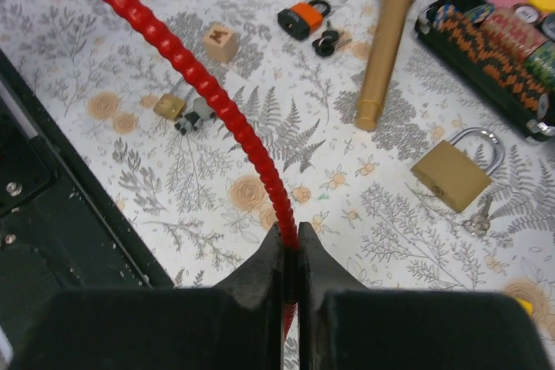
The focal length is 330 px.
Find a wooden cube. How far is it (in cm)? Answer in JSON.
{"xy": [220, 42], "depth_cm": 39.8}
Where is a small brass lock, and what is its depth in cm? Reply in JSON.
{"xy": [169, 105], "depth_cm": 38.7}
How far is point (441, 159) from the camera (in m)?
0.352
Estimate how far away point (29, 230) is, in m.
0.343
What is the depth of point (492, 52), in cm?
37.4
